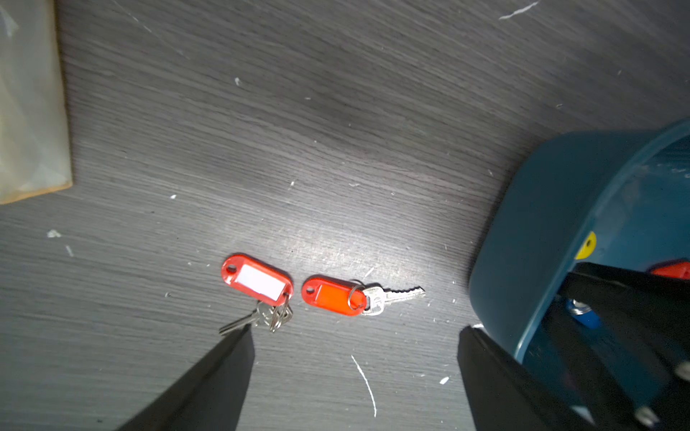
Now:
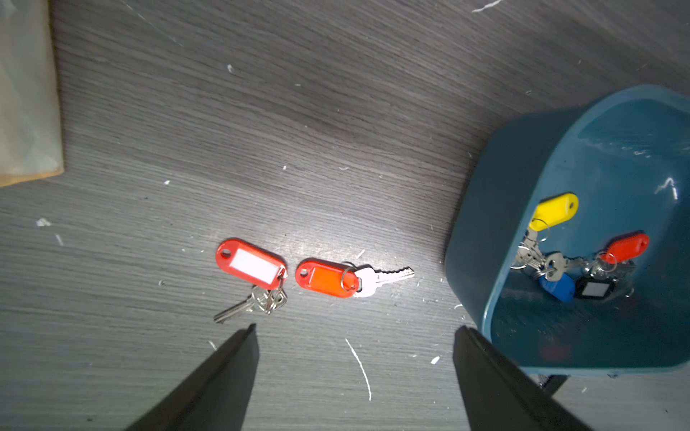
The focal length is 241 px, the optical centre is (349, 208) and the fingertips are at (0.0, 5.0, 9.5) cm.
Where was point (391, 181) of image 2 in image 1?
[403, 198]
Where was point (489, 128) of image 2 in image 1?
[513, 144]
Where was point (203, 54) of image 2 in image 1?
[210, 67]
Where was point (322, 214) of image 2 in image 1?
[330, 231]
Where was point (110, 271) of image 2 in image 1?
[118, 282]
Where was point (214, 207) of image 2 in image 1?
[220, 222]
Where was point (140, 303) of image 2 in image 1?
[147, 314]
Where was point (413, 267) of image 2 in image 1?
[424, 287]
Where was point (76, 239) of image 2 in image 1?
[85, 250]
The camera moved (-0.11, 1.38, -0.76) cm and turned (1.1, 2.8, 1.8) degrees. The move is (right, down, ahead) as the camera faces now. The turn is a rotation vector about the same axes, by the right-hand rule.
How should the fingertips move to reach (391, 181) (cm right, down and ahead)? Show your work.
Match in image 1: (403, 198)
Lens distortion: small
Without the rotation = (403, 198) rotated by (-1.1, -2.8, -1.8) degrees = (390, 201)
Disparity in y = 201 - 181 = 20 px
Pixels from centre = 201 - 208 = -7 px
Depth = (focal length · move down - pixels from centre · move ahead) / disparity = (241 · 1.38 - (-7) · (-0.76)) / 20 = (332.58 - 5.32) / 20 = 327.26 / 20 = 16.4 cm
Right of the camera = (x - centre x) · depth / focal length = (391 - 349) · 16.4 / 241 = 2.9 cm
Down from the camera = (y - centre y) · depth / focal length = (181 - 208) · 16.4 / 241 = -1.8 cm
From the fingertips = (right, down, depth) - fingertips = (2.9, -1.8, 16.4) - (0.0, 5.0, 9.5) = (2.9, -6.8, 6.9) cm
Would closing now pinch that exact spot? no
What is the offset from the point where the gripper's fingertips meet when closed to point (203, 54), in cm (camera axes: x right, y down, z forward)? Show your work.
Match in image 1: (210, 67)
Lens distortion: small, but non-square pixels can throw off triangulation
Depth by eye ≈ 12.8 cm
Right of the camera ≈ -7.8 cm
Down from the camera ≈ -7.7 cm
From the fingertips = (right, down, depth) - fingertips = (-7.8, -7.7, 12.8) - (0.0, 5.0, 9.5) = (-7.8, -12.7, 3.3) cm
Would closing now pinch that exact spot? no
